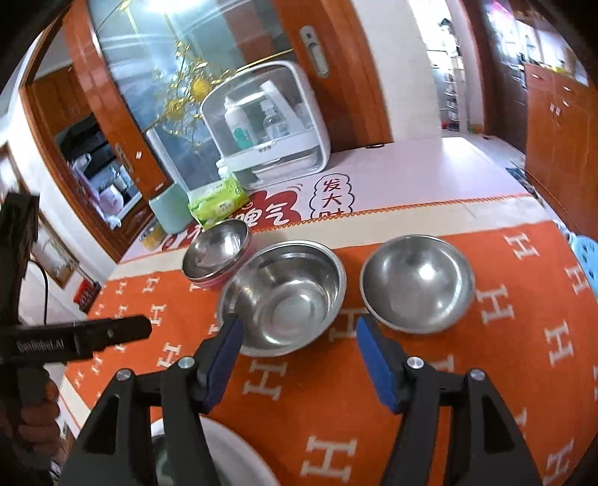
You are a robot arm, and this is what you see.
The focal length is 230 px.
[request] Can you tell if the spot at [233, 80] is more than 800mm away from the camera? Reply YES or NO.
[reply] NO.
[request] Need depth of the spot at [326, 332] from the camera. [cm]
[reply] I'd estimate 23.7cm.
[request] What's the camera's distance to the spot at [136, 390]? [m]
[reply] 0.057m from the camera.
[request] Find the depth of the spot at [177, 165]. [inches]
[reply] Depth: 25.4in.
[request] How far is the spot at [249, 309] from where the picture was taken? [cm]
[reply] That's 27.2cm.
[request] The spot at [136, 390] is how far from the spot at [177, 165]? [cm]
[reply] approx 77.7cm
